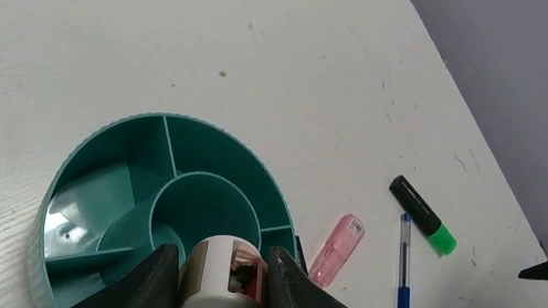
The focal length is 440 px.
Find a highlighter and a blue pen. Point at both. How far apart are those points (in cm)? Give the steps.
Highlighter: at (424, 218), depth ~ 48.5 cm
Blue pen: at (404, 256), depth ~ 46.5 cm
Gap across the image ~ 5.1 cm
Depth gap = 48.5 - 46.5 = 2.0 cm
Total distance = sqrt(gap across the image**2 + depth gap**2) = sqrt(5.1**2 + 2.0**2) = 5.5 cm
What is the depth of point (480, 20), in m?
0.617
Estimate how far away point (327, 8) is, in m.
0.508
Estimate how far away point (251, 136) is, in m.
0.400
